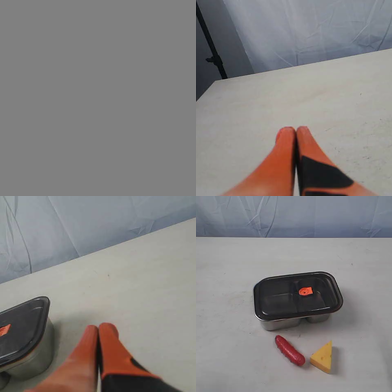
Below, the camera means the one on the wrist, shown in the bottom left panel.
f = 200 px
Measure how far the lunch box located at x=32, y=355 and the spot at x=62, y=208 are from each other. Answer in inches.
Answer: 18.3in
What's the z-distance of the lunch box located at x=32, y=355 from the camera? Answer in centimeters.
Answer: 31.9cm
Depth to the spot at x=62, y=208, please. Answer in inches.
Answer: 24.1in
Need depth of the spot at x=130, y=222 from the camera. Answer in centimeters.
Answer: 63.0cm
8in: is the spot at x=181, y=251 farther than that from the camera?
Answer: Yep
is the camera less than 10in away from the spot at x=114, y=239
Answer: Nope
